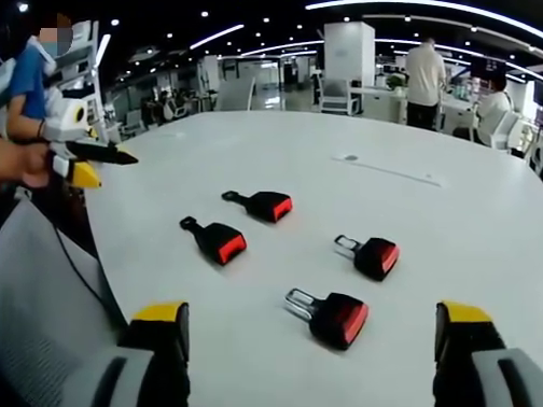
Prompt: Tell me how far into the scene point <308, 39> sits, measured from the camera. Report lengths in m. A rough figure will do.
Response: Depth: 5.14 m.

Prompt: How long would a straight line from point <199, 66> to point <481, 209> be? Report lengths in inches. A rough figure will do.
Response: Looks like 286 in.

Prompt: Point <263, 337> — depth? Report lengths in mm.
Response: 207 mm, roughly.

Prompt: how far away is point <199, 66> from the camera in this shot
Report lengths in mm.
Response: 5688 mm, roughly.

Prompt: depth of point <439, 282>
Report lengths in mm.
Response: 218 mm from the camera.

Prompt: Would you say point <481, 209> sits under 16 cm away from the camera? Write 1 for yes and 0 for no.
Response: 0

